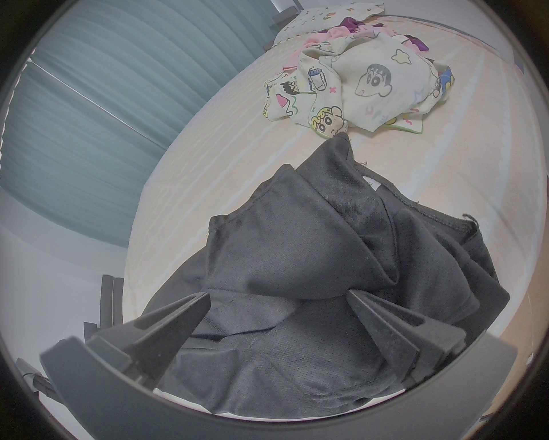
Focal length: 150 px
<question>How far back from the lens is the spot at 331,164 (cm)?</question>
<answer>Approx. 13.3 cm.</answer>
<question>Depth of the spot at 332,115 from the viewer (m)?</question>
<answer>Approx. 0.130 m.</answer>
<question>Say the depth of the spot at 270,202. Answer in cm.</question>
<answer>Approx. 16.4 cm.</answer>
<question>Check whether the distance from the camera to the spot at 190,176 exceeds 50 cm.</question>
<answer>No.</answer>
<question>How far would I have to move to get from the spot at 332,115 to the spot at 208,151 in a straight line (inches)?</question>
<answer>Approx. 12.9 in.</answer>
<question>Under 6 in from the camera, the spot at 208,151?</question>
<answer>No.</answer>
